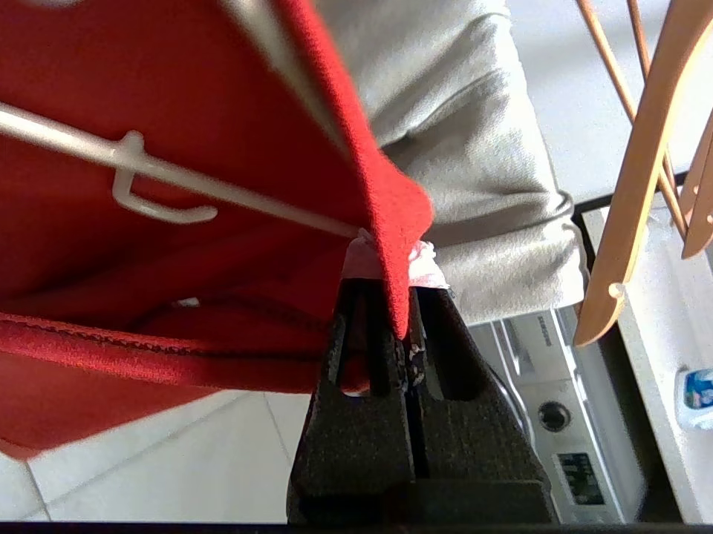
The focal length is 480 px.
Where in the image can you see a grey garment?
(486,148)

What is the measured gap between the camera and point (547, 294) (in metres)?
0.29

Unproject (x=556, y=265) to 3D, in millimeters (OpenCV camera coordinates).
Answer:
(116, 0, 282)

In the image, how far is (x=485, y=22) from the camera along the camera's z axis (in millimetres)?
270

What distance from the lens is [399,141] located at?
1.063 ft

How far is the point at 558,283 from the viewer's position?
28.2 centimetres

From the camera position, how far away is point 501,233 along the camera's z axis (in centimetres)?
29.7

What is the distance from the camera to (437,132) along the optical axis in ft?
0.98

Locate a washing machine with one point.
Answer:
[559, 415]

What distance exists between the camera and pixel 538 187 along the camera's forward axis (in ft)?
0.94

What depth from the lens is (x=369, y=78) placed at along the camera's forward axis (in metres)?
0.32
